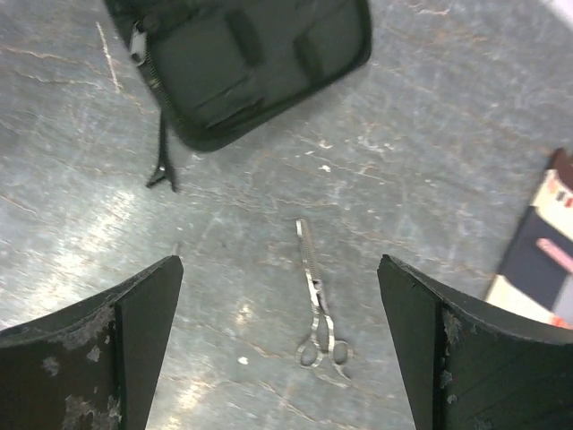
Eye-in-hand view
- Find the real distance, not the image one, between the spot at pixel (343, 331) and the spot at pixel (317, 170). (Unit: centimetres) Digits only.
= 16.4
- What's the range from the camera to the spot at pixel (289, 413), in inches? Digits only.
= 13.1
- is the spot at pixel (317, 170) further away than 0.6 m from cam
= No.
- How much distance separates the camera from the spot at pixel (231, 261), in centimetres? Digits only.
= 33.2
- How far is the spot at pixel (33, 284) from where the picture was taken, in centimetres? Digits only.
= 29.5
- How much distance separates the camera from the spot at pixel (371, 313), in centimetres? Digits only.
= 35.8
